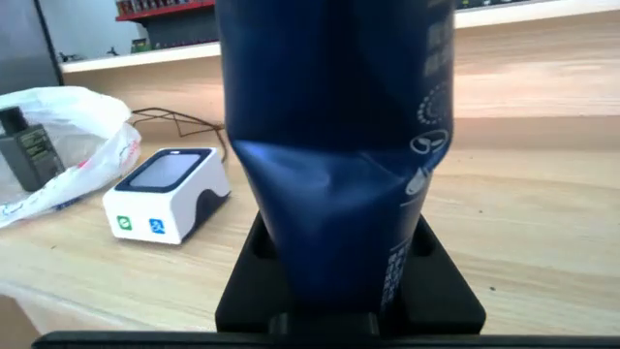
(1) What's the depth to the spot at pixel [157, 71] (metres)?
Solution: approx. 0.759 m
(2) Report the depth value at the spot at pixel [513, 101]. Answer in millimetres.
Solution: approx. 506 mm
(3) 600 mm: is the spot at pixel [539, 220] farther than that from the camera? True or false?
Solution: false
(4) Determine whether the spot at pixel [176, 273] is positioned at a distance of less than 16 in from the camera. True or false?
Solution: true
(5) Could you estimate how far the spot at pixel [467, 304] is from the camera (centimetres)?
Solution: approx. 6.7 cm
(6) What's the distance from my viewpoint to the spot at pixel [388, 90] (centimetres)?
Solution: approx. 4.7 cm
